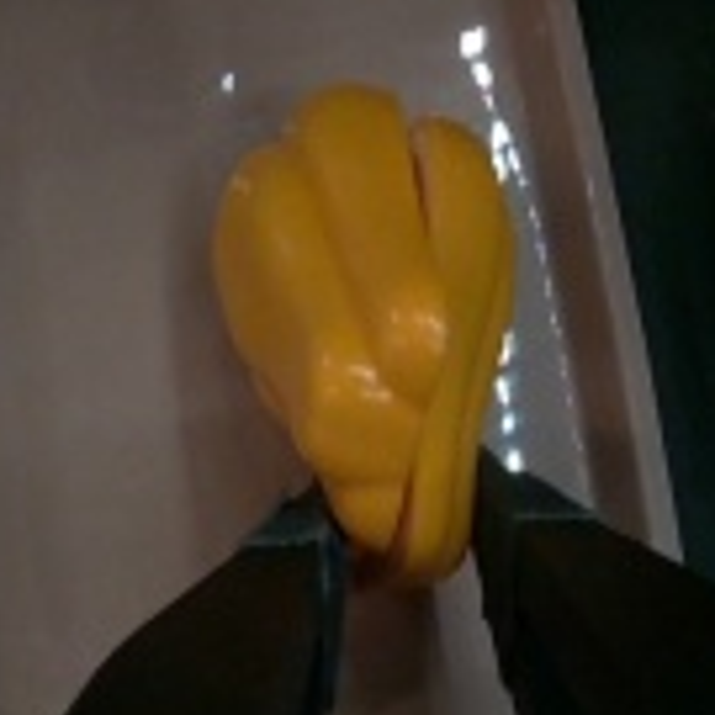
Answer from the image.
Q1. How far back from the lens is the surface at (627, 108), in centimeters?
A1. 18.5

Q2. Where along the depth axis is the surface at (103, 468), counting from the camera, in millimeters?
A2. 163

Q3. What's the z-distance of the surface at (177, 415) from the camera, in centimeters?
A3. 16.6

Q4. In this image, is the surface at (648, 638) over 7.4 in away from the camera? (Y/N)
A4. N

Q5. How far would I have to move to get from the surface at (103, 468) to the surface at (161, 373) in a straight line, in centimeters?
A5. 1.8

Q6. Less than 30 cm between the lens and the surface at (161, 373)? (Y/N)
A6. Y

